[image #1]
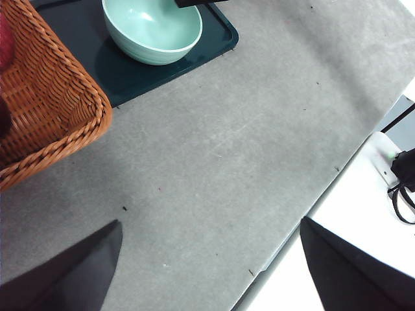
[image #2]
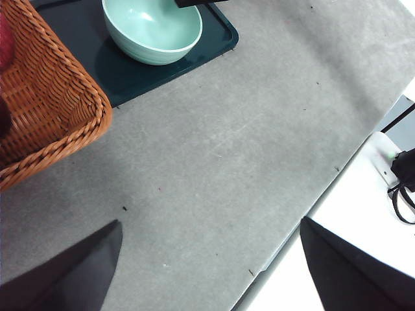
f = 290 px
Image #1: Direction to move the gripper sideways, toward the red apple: left.
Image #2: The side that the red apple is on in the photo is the left.
